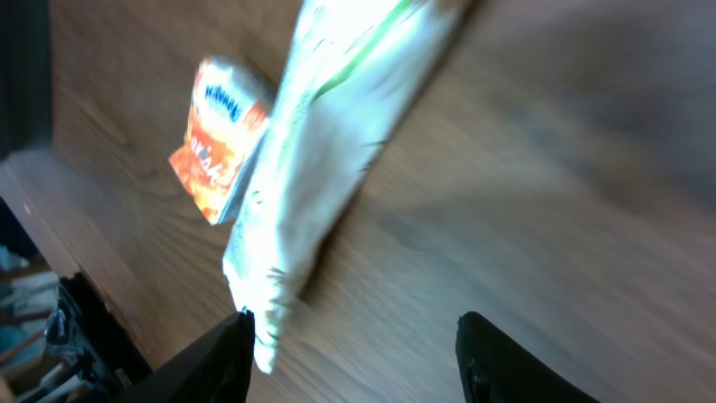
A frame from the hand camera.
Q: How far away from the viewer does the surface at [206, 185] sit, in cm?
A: Around 19.4 cm.
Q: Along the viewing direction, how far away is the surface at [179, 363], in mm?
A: Around 66 mm.
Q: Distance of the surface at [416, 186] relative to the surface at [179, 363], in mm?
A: Around 115 mm.
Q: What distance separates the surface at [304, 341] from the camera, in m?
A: Around 0.218 m.
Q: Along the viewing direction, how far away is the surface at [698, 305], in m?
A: Around 0.114 m.
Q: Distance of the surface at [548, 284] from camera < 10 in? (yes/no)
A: Yes.
